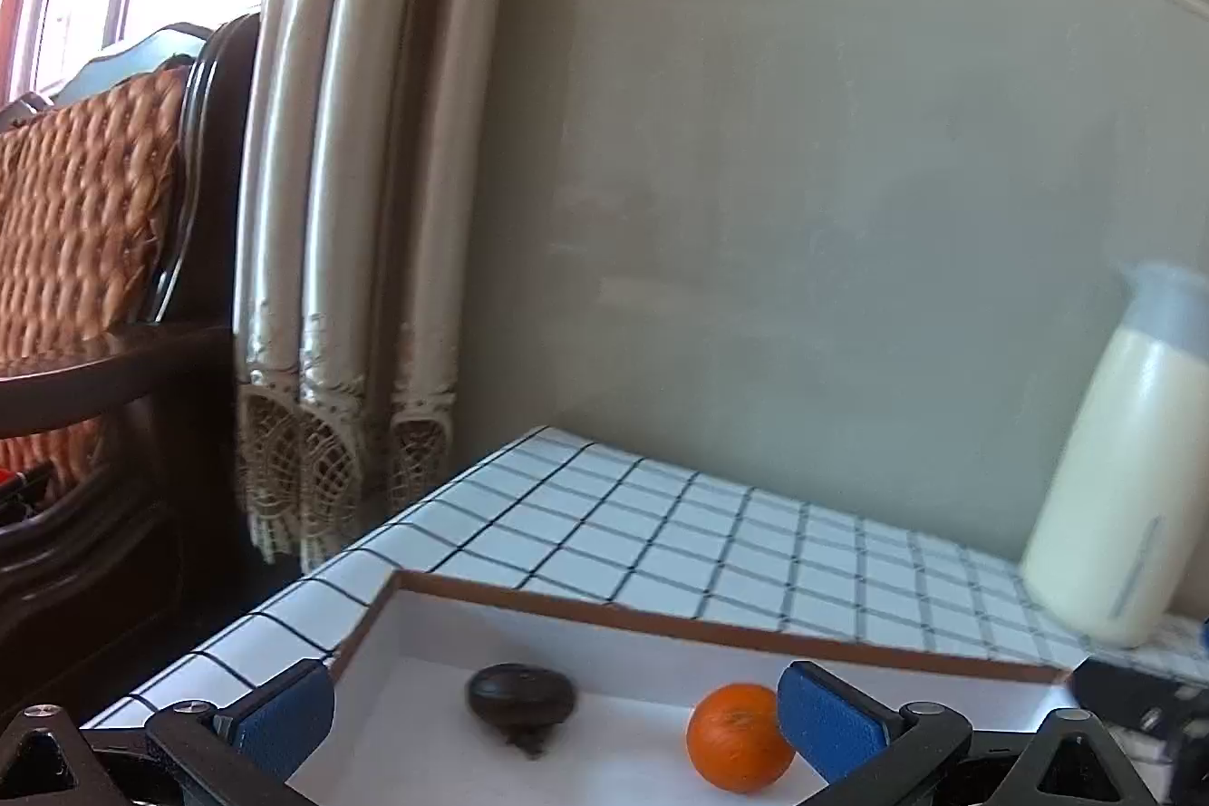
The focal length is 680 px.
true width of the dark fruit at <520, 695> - 0.04 m
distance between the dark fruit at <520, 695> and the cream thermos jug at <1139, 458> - 0.43 m
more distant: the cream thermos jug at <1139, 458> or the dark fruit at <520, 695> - the cream thermos jug
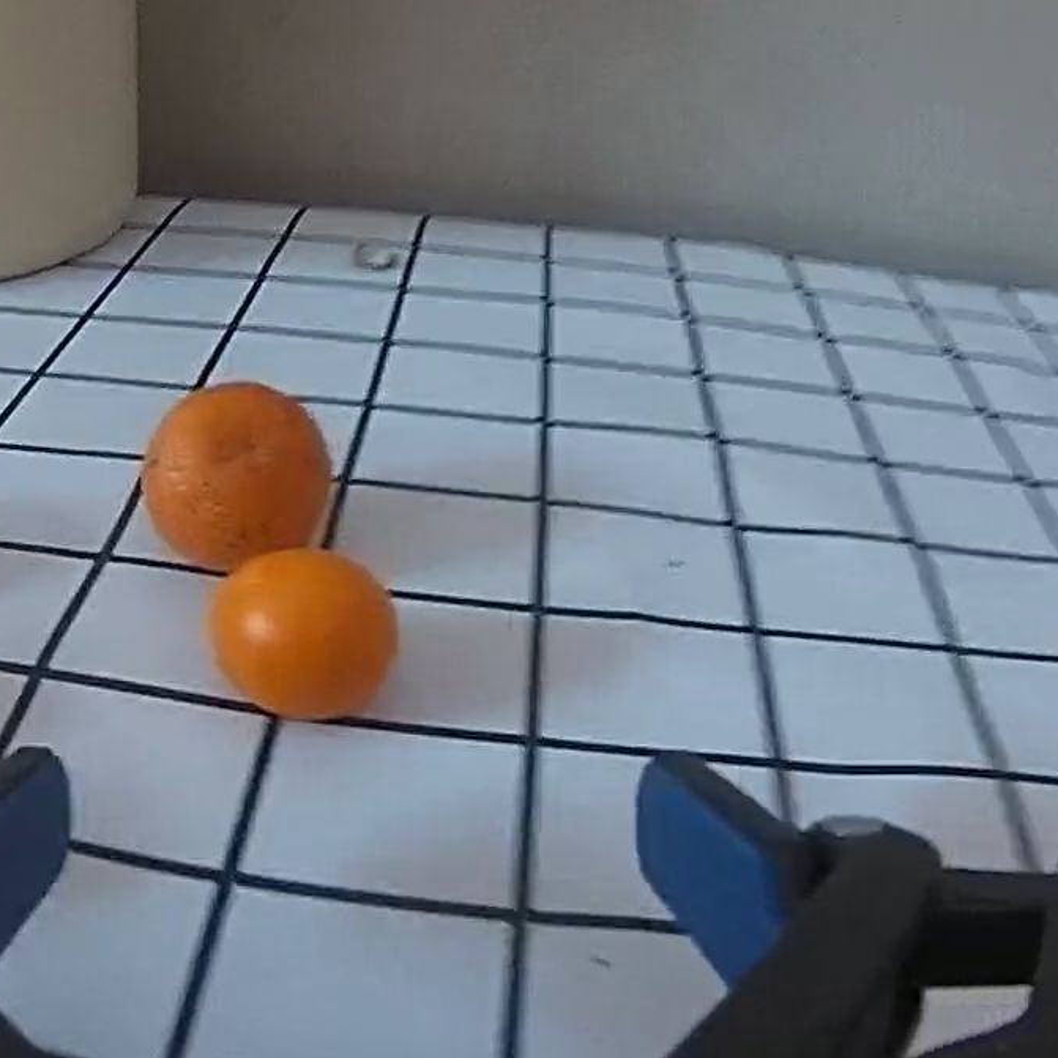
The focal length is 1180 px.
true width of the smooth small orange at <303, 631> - 0.03 m
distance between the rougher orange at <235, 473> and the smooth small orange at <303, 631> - 0.04 m
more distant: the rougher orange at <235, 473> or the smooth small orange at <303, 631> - the rougher orange
